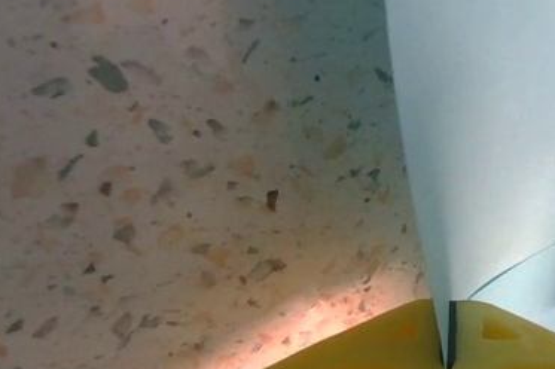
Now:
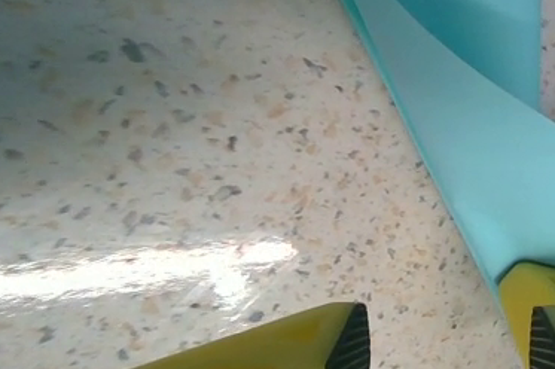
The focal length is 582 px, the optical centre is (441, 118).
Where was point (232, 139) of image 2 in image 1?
[272, 194]
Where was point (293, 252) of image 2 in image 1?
hidden
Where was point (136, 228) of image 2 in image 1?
[132, 336]
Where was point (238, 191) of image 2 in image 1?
[282, 264]
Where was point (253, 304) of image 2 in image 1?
out of view
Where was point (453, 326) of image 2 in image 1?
out of view
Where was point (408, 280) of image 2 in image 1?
hidden
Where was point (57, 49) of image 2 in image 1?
out of view
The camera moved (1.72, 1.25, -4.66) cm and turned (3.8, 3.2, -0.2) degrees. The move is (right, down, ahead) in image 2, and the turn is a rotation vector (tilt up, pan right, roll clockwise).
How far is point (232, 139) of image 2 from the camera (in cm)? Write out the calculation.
Same point in image 1: (272, 194)
Lens distortion: small
With the camera's turn undone = (272, 194) rotated by (-3.8, -3.2, 0.2) degrees = (234, 235)
Shift in y = 235 - 139 = 96 px
Pixels from centre = 235 - 118 = 117 px
Depth = (focal length * move down - pixels from centre * move ahead) / shift = (582 * 1.25 - 117 * (-4.66)) / 96 = (727.5 - (-545.22)) / 96 = 1272.72 / 96 = 13.3 cm
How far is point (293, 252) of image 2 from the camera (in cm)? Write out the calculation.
Same point in image 1: hidden, so can't triangulate
Depth by eye ≈ 15.1 cm
